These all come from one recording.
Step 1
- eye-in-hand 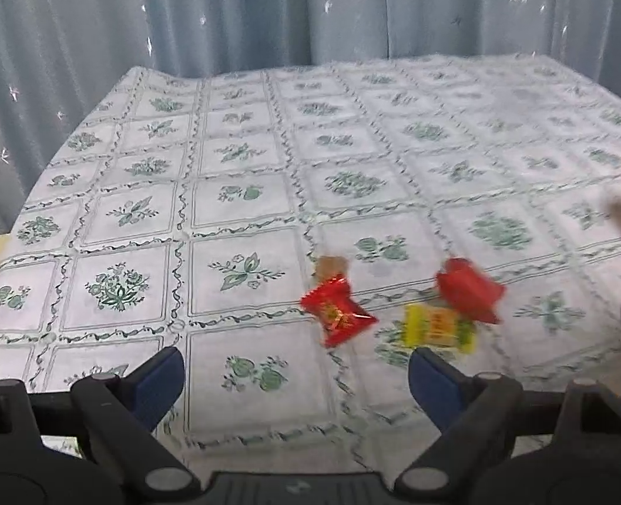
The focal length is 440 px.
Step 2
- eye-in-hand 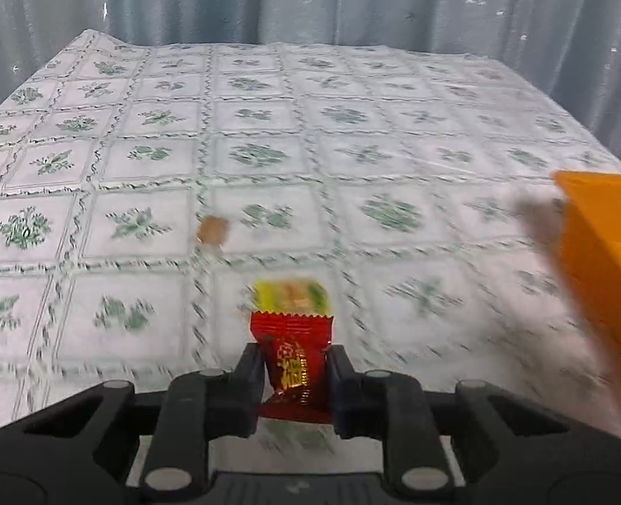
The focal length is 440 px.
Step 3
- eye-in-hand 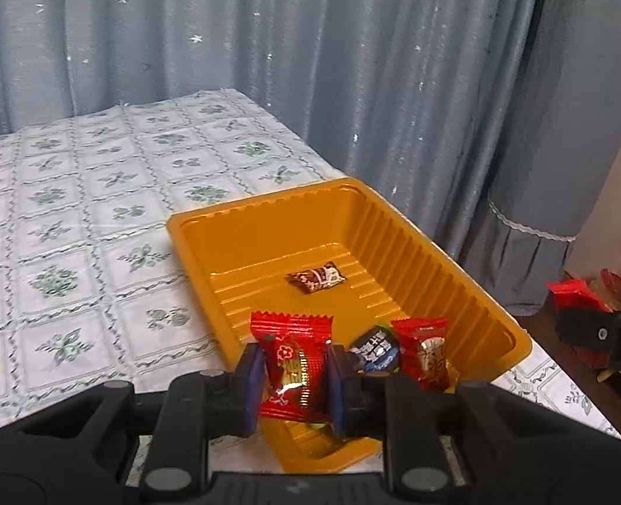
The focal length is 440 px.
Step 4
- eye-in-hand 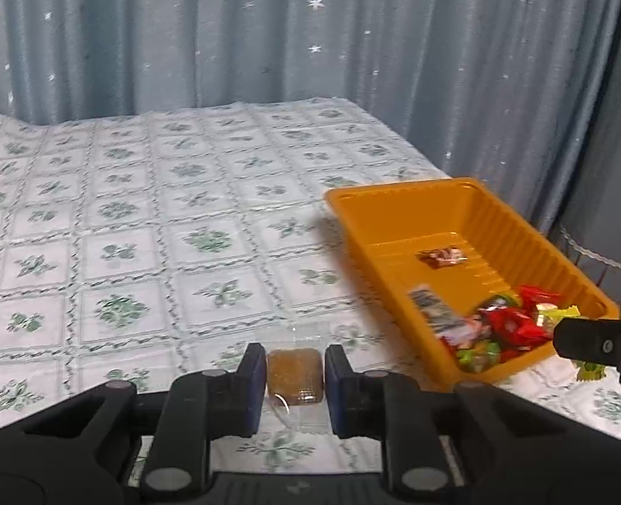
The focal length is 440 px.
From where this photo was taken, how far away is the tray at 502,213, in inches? 19.4
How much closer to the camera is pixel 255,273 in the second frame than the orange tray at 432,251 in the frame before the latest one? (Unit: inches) 3.8
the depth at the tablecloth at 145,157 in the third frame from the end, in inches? 15.0
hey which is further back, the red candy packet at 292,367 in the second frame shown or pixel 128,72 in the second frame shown pixel 128,72 in the second frame shown
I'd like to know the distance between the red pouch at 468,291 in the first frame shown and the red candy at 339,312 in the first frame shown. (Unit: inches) 3.2
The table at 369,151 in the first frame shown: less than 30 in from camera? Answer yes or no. Yes.
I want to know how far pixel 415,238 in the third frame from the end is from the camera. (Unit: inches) 13.5
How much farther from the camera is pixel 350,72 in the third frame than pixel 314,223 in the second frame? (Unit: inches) 25.4
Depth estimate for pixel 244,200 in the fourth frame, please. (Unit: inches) 22.3
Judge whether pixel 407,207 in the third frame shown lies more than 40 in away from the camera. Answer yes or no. Yes.
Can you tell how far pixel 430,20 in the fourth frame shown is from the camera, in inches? 38.5
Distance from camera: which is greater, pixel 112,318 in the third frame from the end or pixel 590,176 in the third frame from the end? pixel 590,176 in the third frame from the end
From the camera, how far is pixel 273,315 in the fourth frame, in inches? 16.3
